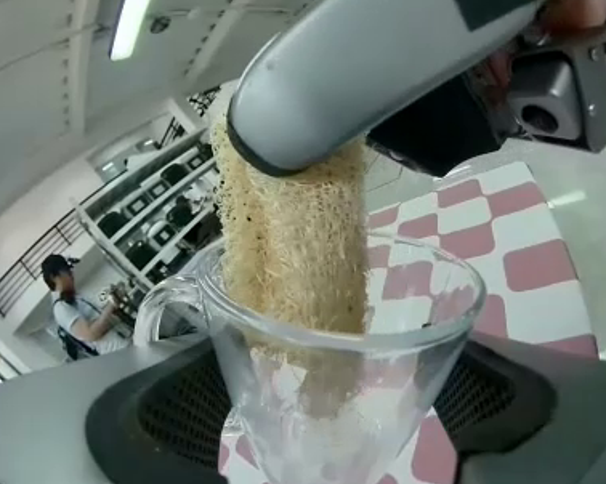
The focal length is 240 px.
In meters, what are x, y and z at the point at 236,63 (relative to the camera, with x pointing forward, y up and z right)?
(3.736, 3.238, -1.316)

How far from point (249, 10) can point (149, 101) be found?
72.46 inches

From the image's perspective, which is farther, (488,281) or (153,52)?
(153,52)

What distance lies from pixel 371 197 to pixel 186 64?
327.5cm

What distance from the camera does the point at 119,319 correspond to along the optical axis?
218.2 centimetres

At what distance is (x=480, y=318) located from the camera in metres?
0.232

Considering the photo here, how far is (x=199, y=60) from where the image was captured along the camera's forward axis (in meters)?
2.860

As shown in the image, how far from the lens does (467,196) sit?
37.4 cm

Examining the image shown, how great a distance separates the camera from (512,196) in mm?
298

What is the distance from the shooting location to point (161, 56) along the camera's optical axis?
229.9 cm

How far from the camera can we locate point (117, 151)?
6.536 m

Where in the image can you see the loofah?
[294,237]

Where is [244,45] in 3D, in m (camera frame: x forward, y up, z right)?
(3.300, 3.255, -1.082)

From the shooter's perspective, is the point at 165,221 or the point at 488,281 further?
the point at 165,221

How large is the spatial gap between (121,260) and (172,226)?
24.52 inches

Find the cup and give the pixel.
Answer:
(347, 358)

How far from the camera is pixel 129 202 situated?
87.41 inches

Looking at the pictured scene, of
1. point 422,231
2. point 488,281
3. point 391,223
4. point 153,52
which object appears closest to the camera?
point 488,281

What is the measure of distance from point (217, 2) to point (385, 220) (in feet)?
10.678
